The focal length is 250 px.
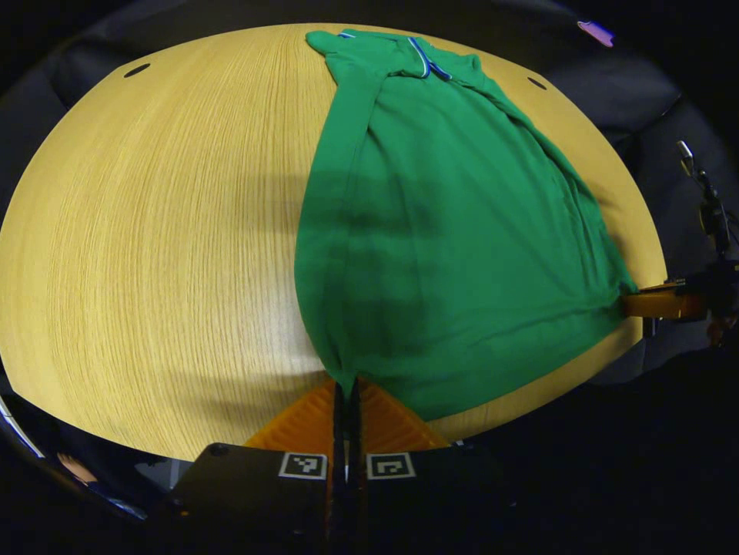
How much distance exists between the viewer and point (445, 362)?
0.442ft

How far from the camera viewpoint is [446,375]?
0.13 metres

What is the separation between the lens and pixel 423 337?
0.436 ft

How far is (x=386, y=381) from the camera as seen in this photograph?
0.13 metres

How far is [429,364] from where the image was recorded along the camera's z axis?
0.13 metres

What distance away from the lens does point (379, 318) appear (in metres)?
0.13

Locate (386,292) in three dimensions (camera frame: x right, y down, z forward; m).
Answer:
(0.009, 0.009, 0.132)

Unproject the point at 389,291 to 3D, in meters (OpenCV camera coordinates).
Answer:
(0.011, 0.009, 0.132)

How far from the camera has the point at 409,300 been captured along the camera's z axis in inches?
5.22

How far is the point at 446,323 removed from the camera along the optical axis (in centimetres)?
13.6

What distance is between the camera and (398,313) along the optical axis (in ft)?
0.43
